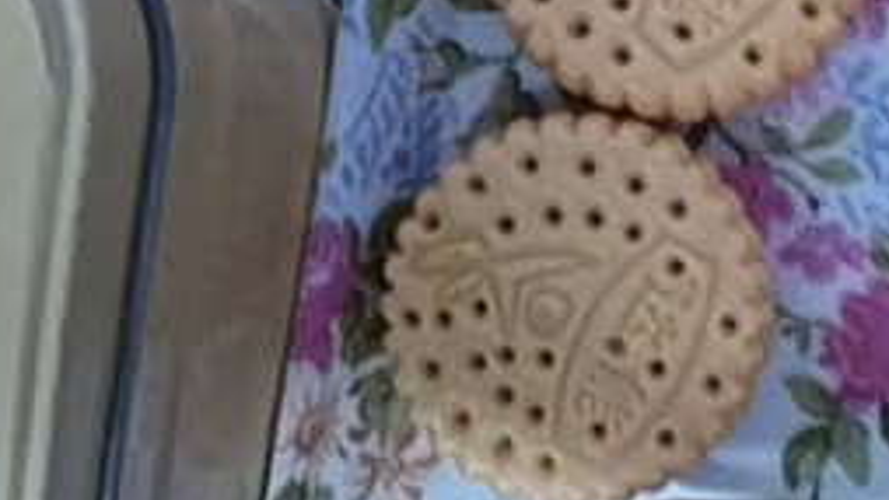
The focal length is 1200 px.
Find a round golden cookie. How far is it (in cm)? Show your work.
Location: (579, 274)
Endpoints: (386, 311), (771, 311)
Size in the image = 771 - 386 = 385 px
Actual size ≈ 4.6 cm
Depth = focal length * actual size / size in the image = 1200 * 4.6 / 385 = 14.3 cm
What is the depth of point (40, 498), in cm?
10.6
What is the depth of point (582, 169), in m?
0.14
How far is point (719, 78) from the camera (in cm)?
12.7
